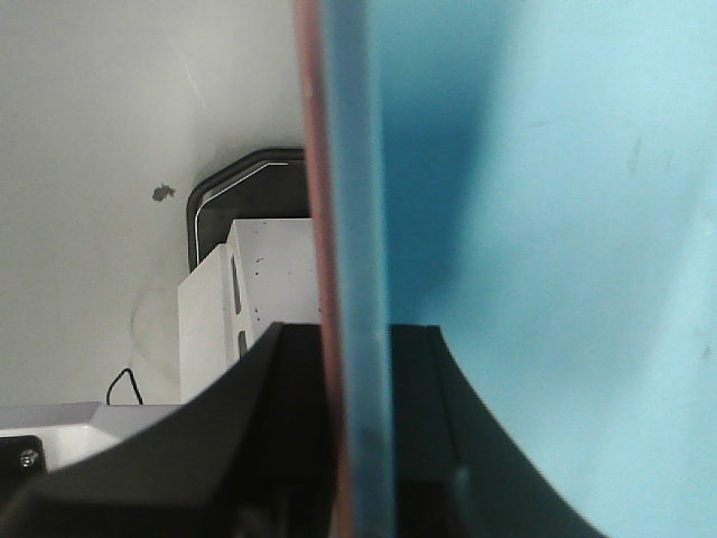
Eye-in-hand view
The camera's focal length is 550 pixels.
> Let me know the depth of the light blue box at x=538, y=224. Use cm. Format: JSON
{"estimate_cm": 17.6}
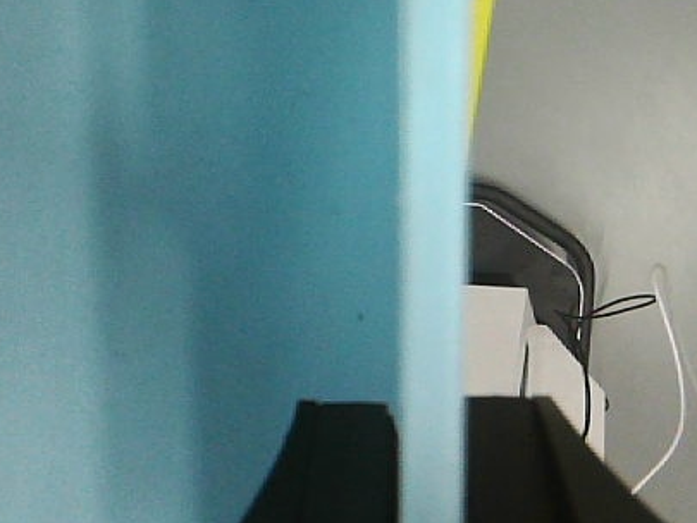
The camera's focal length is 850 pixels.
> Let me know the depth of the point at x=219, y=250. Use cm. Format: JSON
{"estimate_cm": 21.3}
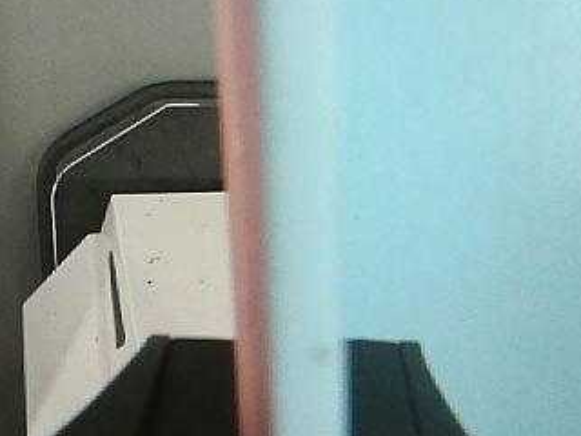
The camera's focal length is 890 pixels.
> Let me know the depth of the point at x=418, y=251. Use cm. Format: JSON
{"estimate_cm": 20.5}
